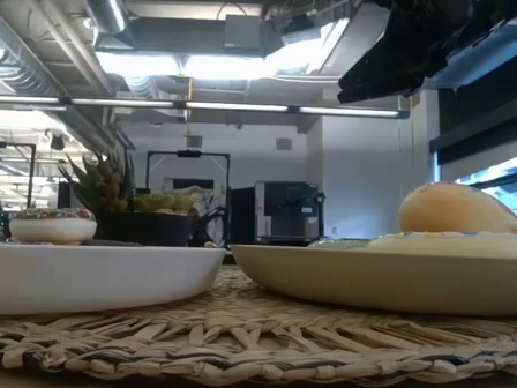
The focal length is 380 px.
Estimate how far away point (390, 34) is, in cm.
34.3
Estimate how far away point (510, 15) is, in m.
0.344
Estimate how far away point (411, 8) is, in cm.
37.8
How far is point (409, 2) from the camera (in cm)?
37.3
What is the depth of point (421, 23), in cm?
32.1
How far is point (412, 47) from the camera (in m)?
0.336
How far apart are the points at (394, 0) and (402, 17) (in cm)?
8.0
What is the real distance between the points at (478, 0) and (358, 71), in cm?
11.5
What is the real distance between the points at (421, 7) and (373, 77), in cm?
7.6
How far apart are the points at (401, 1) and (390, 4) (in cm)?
1.7
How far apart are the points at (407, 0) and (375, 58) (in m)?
0.077
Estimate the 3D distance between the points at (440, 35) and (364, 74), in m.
0.066
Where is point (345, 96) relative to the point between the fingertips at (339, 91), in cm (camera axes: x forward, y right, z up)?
1.8, 1.2, 0.1
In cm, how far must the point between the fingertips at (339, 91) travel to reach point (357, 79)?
3.3
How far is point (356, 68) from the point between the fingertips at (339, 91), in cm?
3.5
